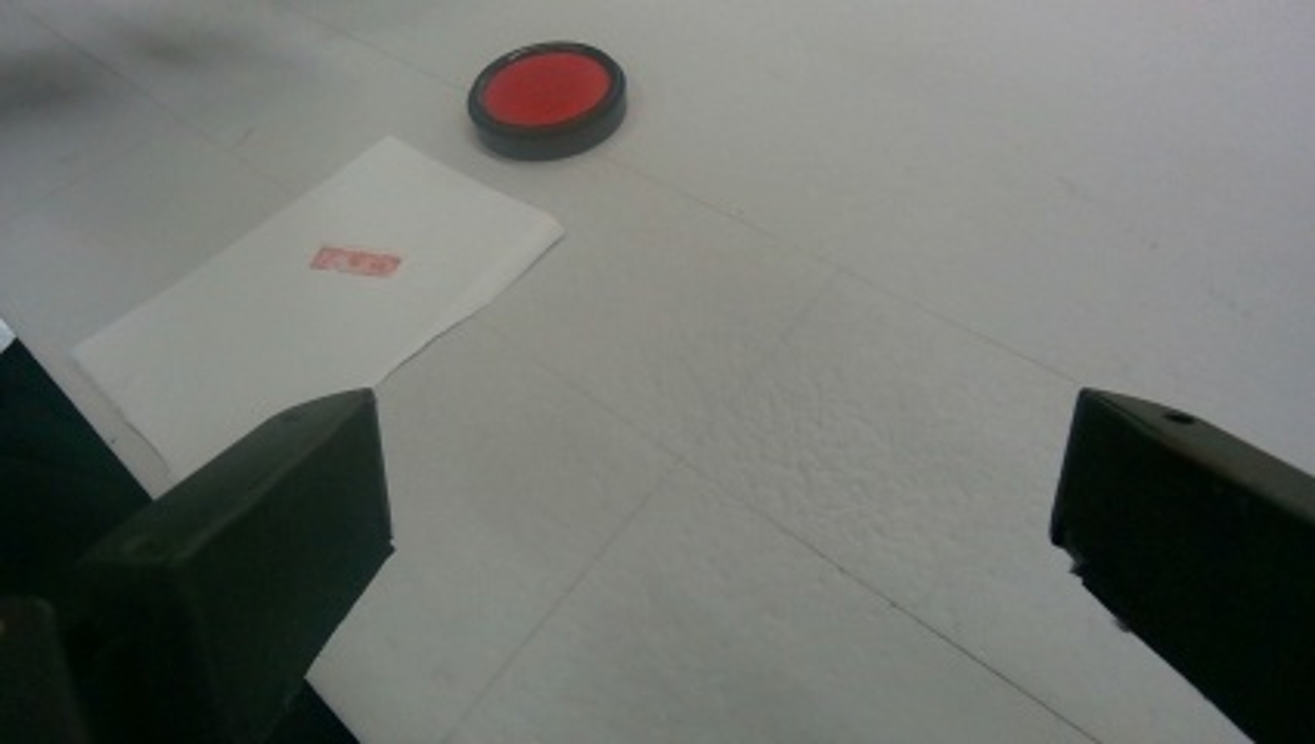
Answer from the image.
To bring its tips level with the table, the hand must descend 0.08 metres.
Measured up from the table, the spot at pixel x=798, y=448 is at 0.00 metres.
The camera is 0.18 metres above the table.
